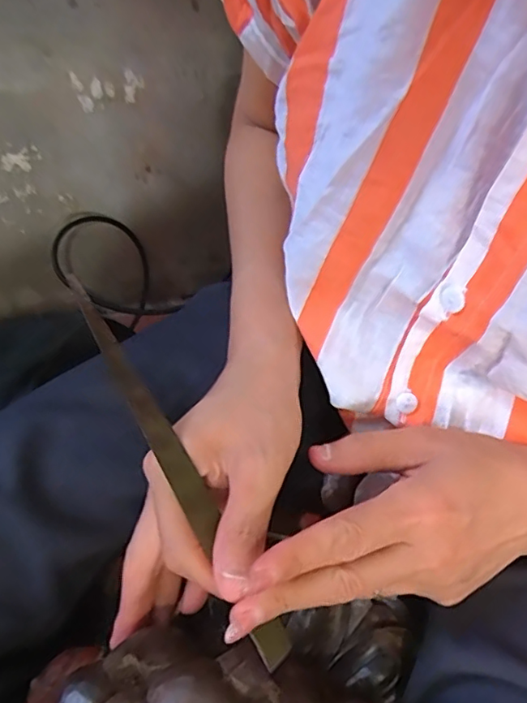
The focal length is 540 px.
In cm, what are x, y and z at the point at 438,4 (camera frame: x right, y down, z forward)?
(5.9, -11.7, 18.3)

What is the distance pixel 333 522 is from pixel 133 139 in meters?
0.440

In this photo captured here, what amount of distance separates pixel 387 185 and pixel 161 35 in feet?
1.200

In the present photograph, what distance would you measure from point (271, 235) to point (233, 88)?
291mm

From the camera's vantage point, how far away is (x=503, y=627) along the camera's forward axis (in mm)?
253

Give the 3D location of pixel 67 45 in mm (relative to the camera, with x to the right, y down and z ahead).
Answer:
(-171, -267, 473)

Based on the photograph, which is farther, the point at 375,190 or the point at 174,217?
the point at 174,217

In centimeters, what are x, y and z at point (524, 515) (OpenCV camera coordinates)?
(12.0, 7.5, 24.8)

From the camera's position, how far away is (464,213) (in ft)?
0.734

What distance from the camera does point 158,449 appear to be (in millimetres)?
239

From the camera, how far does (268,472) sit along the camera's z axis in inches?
9.22

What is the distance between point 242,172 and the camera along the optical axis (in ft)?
1.171

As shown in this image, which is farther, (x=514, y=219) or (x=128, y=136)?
(x=128, y=136)

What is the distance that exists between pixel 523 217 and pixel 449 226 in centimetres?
3.4

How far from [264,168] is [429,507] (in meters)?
0.225

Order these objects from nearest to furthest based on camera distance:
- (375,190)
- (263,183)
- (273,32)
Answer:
(375,190)
(273,32)
(263,183)

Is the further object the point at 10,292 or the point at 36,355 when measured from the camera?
the point at 10,292

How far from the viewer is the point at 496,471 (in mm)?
249

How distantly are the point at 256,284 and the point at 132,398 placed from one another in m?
0.100

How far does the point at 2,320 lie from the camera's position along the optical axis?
24.68 inches

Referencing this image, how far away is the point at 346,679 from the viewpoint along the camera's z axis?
0.282 m

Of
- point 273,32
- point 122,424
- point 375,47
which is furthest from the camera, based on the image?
point 122,424

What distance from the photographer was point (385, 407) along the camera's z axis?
29.2cm
